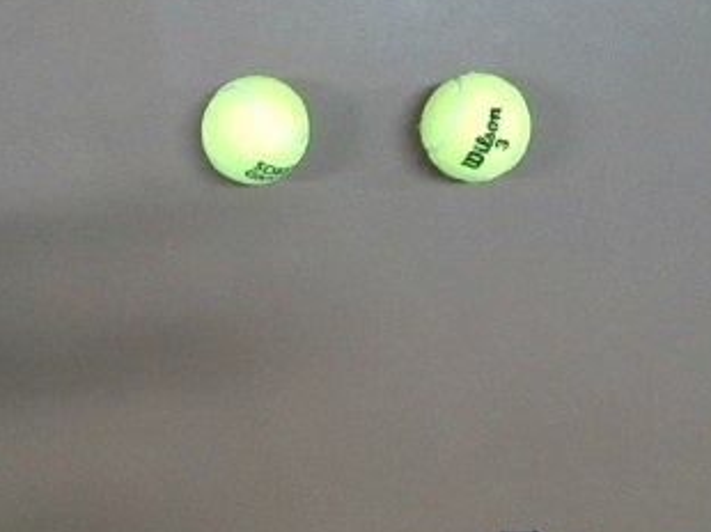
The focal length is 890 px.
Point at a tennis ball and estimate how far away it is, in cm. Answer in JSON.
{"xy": [253, 131], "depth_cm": 53.2}
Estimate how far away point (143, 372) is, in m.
0.622
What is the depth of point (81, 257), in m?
0.608
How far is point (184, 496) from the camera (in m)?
0.638
